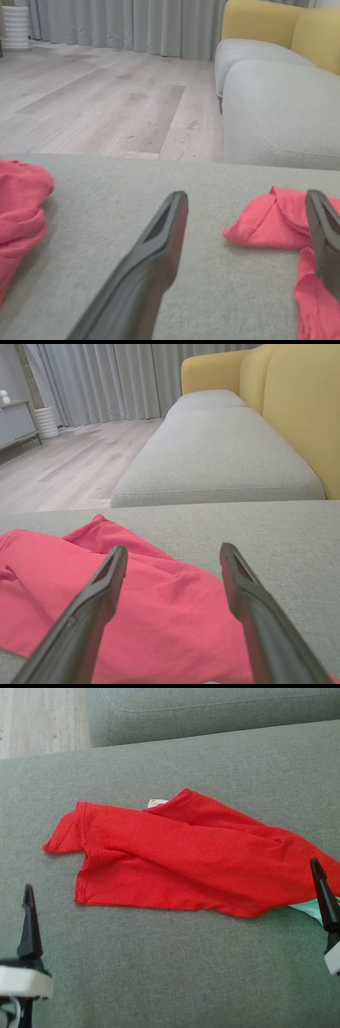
Prompt: How far back from the lens is the point at column 83, row 10 in metres? Tell me briefly.
Response: Depth: 3.434 m.

Prompt: What's the depth to the point at column 307, row 291 in metres? Tell me briefly.
Response: It's 0.193 m away.

Prompt: How far away from the viewer does the point at column 181, row 117 sit in metres? Tell me briefly.
Response: The depth is 1.671 m.

Prompt: I'd like to know which is nearer the camera: the point at column 197, row 218 or the point at column 224, row 313. Tell me briefly.
Response: The closer one is the point at column 224, row 313.

Prompt: More than 0.04 m between the camera and the point at column 104, row 310?
Response: Yes.

